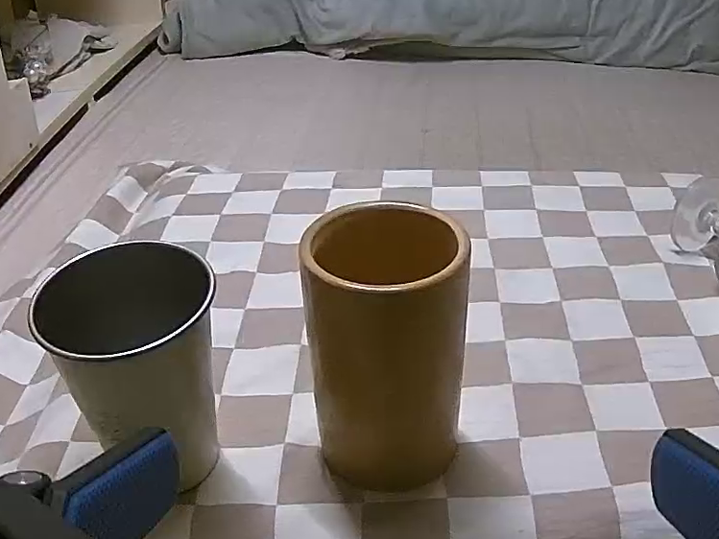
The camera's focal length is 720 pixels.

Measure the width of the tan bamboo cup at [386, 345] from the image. About 6.6 centimeters
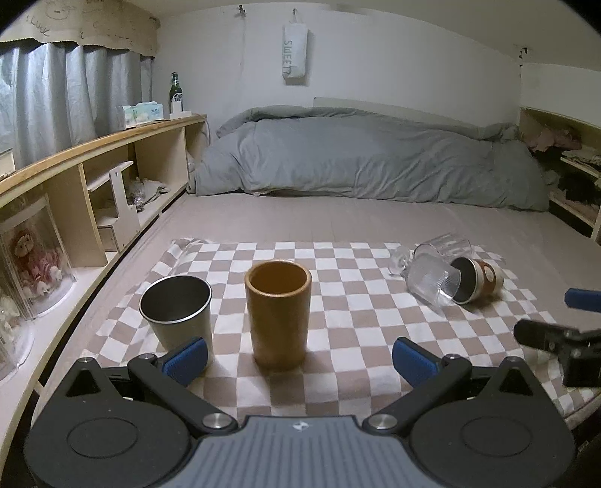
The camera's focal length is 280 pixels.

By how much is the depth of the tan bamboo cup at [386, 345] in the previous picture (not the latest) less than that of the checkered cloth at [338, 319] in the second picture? 13.2 centimeters
